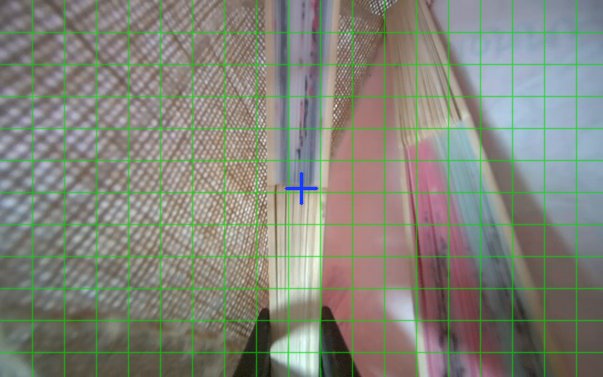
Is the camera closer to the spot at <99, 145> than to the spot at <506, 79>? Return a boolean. True
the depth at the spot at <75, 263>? About 6.1 centimetres.
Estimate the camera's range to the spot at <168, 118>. Around 7.0 centimetres.
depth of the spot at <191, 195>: The depth is 7.8 centimetres.
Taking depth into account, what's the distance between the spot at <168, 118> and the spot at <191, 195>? approx 2.5 centimetres
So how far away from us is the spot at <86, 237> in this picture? Approximately 6.1 centimetres.
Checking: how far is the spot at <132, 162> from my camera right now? 6.5 centimetres or so.
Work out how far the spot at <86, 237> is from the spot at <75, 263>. Looks like 0.8 centimetres.
